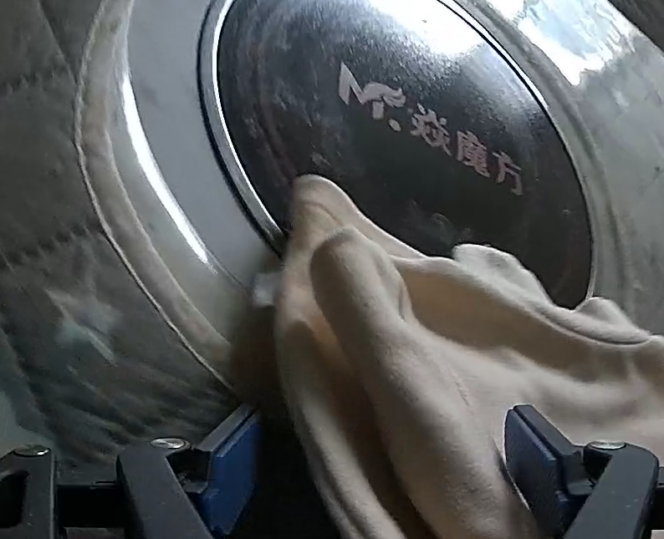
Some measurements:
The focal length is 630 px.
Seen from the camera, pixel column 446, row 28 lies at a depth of 13 in.
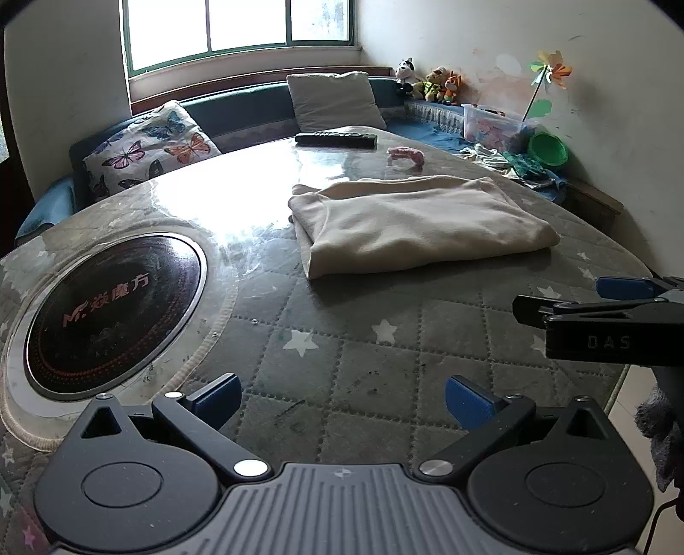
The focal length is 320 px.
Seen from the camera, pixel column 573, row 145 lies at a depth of 51 in.
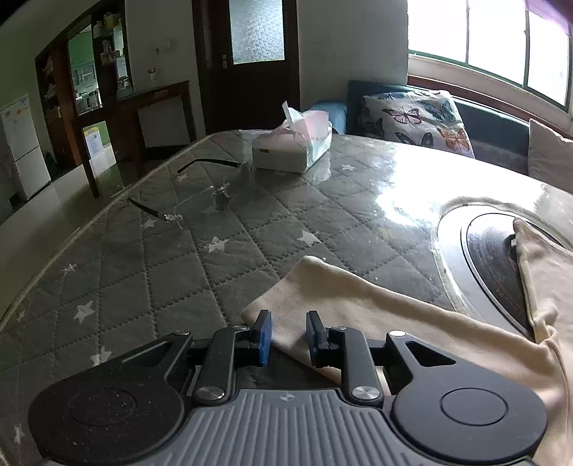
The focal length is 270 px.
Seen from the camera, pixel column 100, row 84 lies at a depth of 76 in.
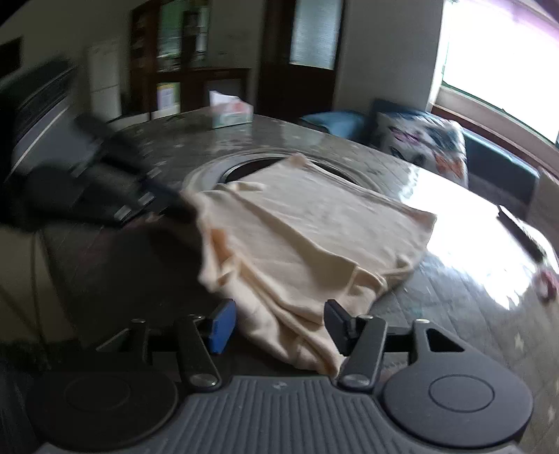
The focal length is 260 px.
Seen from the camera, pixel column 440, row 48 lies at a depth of 47 in.
